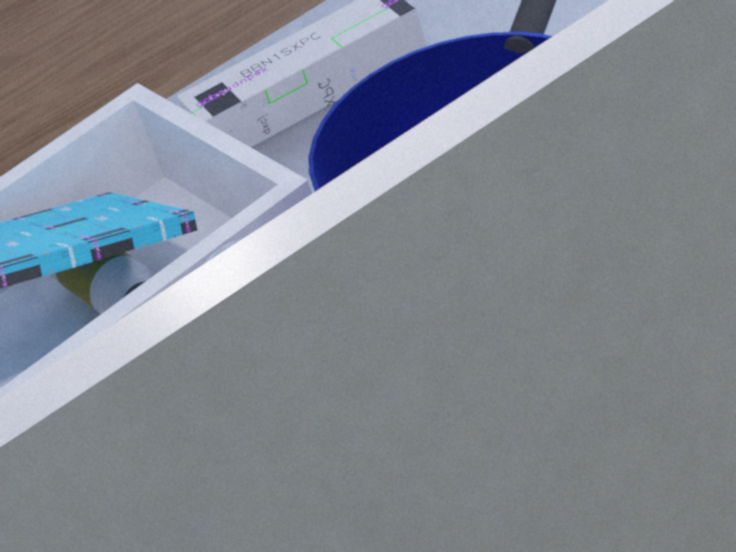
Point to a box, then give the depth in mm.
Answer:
[304,70], 1389 mm

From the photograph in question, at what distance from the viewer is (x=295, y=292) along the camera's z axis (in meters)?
0.63

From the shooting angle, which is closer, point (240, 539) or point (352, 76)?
point (240, 539)

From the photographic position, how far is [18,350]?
128.7 centimetres

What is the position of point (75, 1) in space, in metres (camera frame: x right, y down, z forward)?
(-0.498, -0.469, 3.233)

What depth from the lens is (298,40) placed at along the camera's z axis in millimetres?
1416

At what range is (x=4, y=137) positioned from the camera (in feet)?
9.76

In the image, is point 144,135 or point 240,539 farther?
point 144,135

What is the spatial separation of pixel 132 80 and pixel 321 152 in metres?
1.85

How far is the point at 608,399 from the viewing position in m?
0.75

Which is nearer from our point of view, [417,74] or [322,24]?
[417,74]

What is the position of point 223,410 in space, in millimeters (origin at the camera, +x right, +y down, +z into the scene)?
(-48, 45, 634)

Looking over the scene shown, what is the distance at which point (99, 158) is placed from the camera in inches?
53.13

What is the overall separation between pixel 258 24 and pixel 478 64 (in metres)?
1.83

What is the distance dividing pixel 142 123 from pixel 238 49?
5.425 ft

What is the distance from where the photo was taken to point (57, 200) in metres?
1.34

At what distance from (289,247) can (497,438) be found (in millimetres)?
143

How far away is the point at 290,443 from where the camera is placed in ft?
2.16
